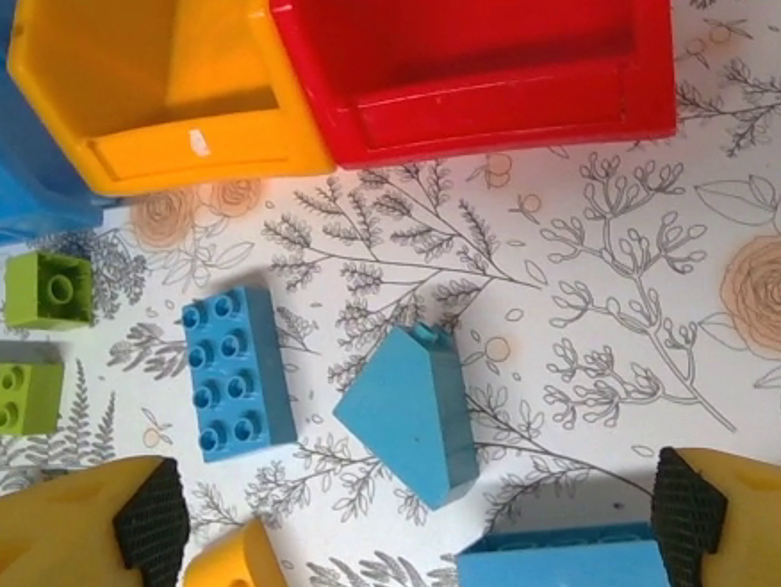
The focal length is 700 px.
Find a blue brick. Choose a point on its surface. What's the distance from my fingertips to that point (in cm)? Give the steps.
Where the fingertips would meet: pixel (418, 484), depth: about 9.3 cm
Blue brick: pixel (239, 372), depth: about 27.0 cm
Ahead = object depth - fingertip depth = 27.0 - 9.3 = 17.7 cm
Right of the fingertips: about -6.7 cm
Down from the fingertips: about 2.4 cm
Straight-line distance = sqrt(ahead^2 + right^2 + down^2) = sqrt(17.7^2 + (-6.7)^2 + 2.4^2) = 19.1 cm
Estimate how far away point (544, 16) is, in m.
0.27
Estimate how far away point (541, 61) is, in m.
0.27
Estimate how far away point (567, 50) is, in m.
0.26
